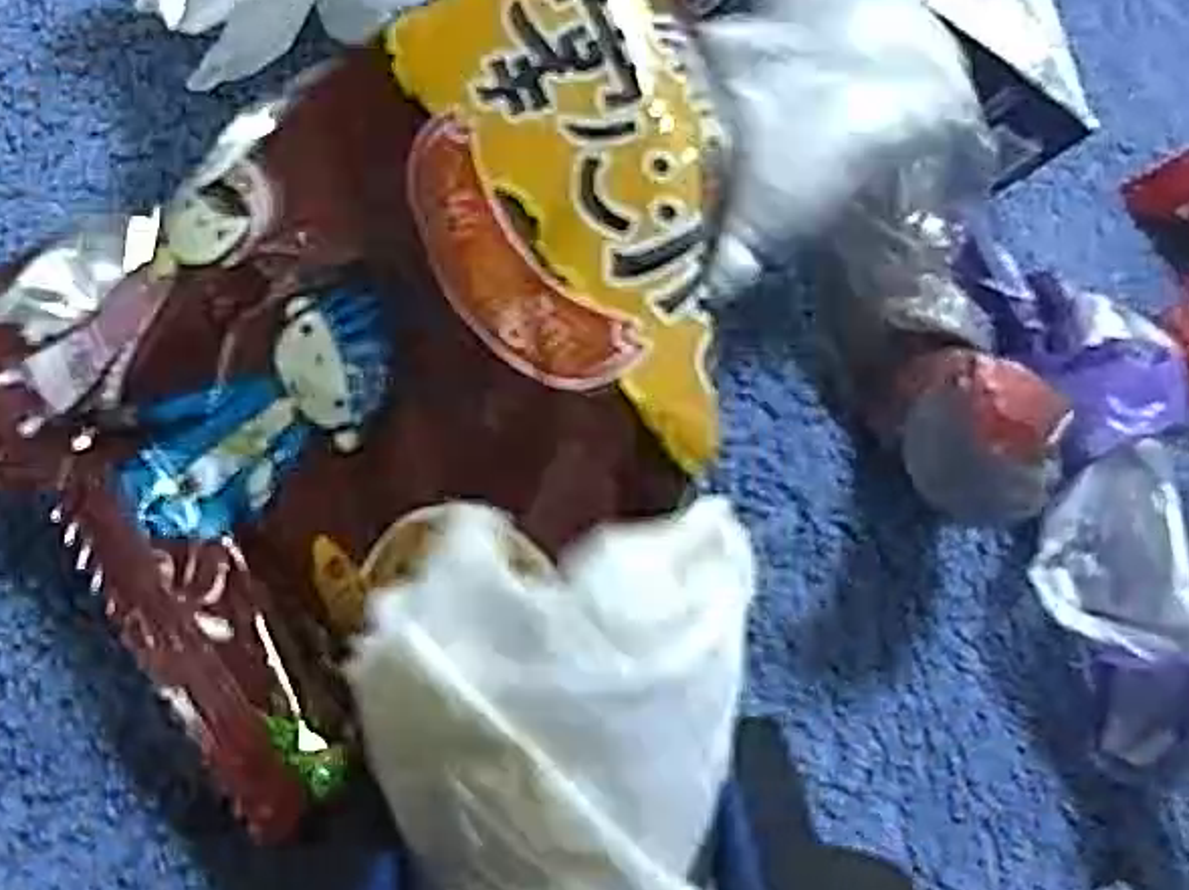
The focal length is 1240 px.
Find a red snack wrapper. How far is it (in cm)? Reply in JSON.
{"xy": [426, 295], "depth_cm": 11.5}
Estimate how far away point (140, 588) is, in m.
0.117
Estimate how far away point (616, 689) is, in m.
0.098
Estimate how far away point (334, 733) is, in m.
0.115
